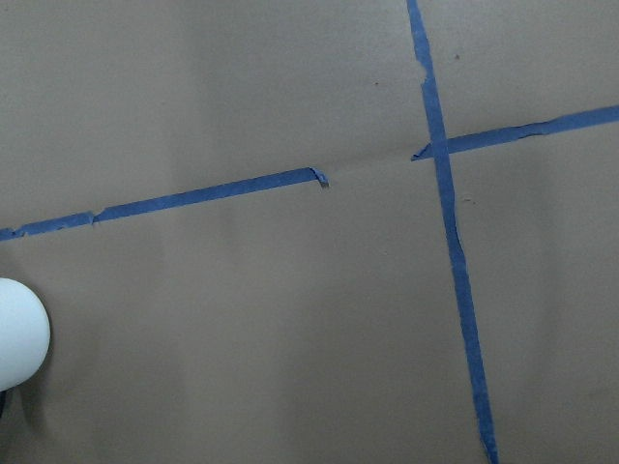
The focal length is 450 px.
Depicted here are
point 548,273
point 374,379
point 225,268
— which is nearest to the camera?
point 548,273

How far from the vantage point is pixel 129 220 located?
0.349m

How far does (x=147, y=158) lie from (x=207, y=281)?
10.7 centimetres

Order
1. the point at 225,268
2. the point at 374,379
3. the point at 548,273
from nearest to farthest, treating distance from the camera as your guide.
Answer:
the point at 548,273
the point at 374,379
the point at 225,268

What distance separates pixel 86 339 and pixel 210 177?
165 mm

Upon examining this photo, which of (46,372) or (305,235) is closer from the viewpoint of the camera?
(305,235)

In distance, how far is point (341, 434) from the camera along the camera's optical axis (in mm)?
315

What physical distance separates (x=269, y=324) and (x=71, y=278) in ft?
0.553

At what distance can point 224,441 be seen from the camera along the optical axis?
0.333 metres

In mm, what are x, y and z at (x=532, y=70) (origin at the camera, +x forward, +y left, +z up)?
(289, -143, 104)

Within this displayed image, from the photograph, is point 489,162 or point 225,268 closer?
point 489,162

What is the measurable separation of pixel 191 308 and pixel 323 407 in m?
0.121

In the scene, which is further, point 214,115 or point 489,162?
point 214,115

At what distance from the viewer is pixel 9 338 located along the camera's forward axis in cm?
32.0

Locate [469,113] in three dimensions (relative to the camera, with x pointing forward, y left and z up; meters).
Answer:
(0.297, -0.105, 0.078)

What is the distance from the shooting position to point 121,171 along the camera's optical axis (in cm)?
35.0

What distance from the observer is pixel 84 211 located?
35.7cm

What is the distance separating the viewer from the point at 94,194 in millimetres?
355

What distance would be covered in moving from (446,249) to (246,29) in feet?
0.704

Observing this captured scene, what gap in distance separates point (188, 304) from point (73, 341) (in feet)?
0.343

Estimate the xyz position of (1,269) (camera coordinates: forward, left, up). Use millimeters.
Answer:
(373, 259, -32)

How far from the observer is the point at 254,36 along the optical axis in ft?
1.075

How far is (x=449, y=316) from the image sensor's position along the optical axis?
0.983 ft
